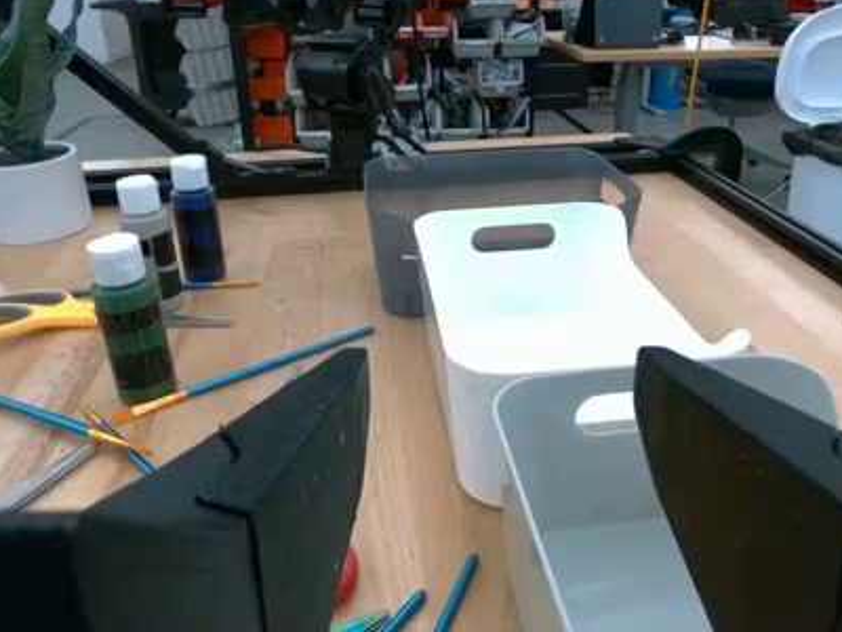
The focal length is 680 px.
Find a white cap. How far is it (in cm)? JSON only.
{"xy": [116, 249], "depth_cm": 36.4}
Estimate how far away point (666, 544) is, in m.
0.293
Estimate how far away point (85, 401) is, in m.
0.403
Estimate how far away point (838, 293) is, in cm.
50.4
